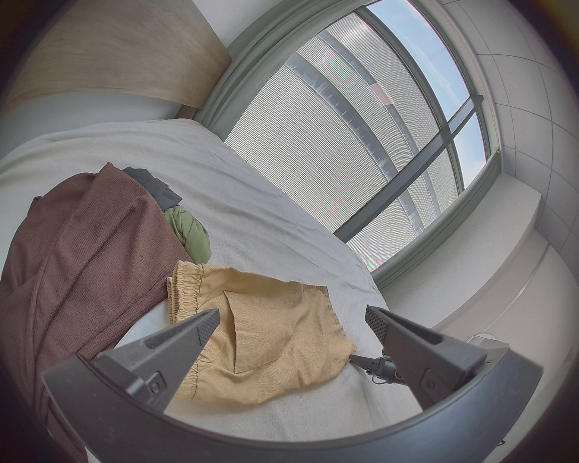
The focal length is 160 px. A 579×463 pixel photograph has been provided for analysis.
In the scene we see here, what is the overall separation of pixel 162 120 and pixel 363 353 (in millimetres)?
1256

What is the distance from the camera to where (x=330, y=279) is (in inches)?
25.55

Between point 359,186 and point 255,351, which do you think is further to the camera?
point 359,186

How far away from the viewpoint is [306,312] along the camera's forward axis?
392 millimetres

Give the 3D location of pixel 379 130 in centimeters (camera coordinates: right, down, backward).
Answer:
(76.4, -85.7, -106.2)

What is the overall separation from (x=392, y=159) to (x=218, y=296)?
65.15 inches

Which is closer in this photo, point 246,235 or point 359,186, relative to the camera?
point 246,235

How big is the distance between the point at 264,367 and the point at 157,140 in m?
0.706

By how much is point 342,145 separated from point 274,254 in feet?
3.654

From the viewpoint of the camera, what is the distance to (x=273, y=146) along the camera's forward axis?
1098mm

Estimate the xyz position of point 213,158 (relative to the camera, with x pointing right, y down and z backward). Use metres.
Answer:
(-0.346, -0.335, -0.634)

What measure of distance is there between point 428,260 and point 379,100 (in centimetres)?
186.6

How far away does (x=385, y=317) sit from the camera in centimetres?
7.2

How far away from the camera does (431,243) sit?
148.3 centimetres

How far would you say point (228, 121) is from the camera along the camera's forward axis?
0.873m

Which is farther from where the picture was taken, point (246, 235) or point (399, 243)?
point (399, 243)

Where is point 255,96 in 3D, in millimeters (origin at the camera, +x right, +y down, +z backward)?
(-217, -882, -809)

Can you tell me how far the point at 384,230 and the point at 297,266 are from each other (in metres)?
1.384

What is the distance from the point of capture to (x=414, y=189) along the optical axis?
126.6 cm

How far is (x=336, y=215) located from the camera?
1.503 metres

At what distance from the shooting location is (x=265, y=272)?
39.5 centimetres

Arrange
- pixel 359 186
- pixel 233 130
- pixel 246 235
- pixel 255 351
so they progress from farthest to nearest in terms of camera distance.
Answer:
pixel 359 186 > pixel 233 130 > pixel 246 235 > pixel 255 351

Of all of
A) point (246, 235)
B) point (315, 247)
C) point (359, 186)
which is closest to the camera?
point (246, 235)
